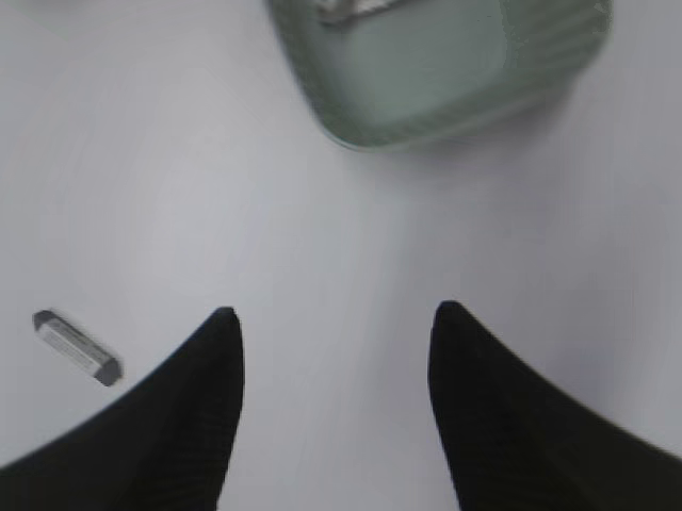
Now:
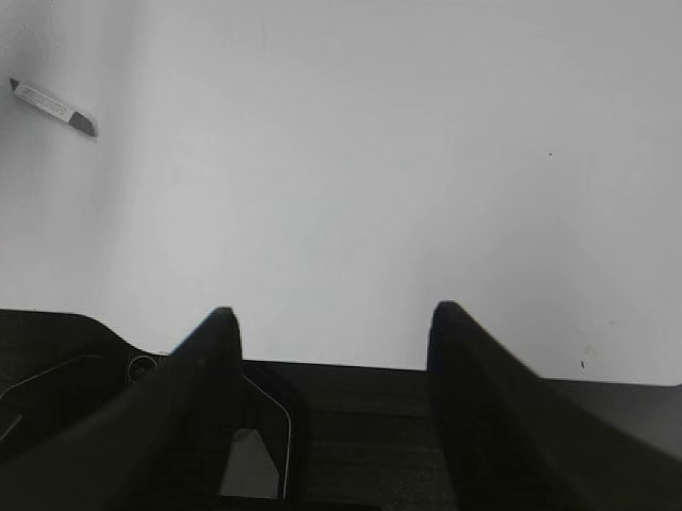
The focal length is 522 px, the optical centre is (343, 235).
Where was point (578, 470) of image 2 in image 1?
on the gripper
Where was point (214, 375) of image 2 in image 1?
on the gripper
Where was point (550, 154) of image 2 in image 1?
hidden
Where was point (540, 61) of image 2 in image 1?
[634, 399]
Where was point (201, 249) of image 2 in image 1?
out of view
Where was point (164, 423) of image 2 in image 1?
on the gripper
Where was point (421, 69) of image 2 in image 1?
hidden
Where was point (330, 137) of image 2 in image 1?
[385, 435]
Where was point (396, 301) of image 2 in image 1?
out of view
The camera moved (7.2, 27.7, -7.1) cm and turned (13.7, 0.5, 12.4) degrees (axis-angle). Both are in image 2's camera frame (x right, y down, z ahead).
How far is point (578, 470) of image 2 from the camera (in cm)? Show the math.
Same point in image 1: it moves with the camera, so can't triangulate
Depth by eye ≈ 6.2 cm
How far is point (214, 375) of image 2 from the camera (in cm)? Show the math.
Same point in image 1: it moves with the camera, so can't triangulate
Depth by eye ≈ 9.7 cm
